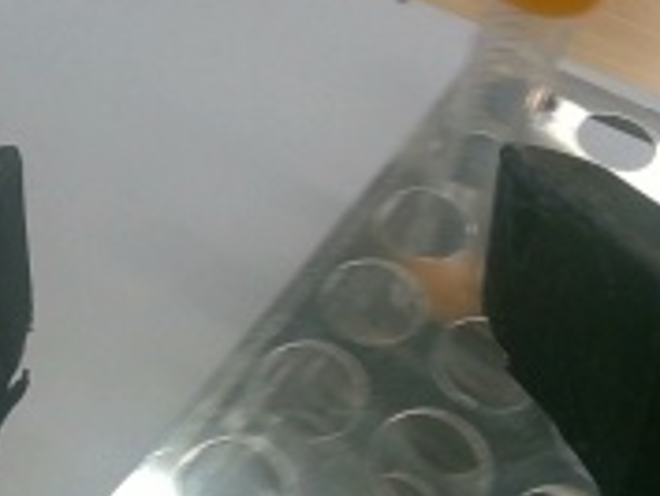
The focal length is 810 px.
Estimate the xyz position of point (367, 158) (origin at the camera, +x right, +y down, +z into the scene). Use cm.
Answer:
(1.2, -3.1, 28.2)

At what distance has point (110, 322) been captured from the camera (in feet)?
0.76

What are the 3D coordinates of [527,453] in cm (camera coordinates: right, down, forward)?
(3.2, 3.4, 14.5)

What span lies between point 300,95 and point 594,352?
0.22 meters

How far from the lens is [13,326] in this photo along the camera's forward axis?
90 millimetres

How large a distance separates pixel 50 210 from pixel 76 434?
0.257ft

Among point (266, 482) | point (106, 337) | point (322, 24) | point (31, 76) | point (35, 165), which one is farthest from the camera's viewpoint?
point (322, 24)

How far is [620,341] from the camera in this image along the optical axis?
84 millimetres

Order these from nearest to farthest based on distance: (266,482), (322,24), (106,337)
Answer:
(266,482)
(106,337)
(322,24)

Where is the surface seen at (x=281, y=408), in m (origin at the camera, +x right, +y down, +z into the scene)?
(-0.009, 0.028, 0.144)

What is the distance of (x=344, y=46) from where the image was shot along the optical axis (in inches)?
12.51

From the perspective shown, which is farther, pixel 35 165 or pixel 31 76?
pixel 31 76

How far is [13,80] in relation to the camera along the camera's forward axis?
0.28 meters

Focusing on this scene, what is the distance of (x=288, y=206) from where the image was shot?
10.44 inches

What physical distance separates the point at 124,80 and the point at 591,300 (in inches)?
9.38

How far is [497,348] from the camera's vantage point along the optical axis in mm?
157

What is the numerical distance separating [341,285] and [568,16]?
0.06 m

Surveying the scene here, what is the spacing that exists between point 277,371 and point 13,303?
0.07 metres

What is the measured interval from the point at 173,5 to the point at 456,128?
0.573 ft

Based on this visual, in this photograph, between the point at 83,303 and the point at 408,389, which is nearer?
the point at 408,389

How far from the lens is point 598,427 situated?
0.290ft

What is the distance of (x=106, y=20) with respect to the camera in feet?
1.02

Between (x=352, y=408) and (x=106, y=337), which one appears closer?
(x=352, y=408)
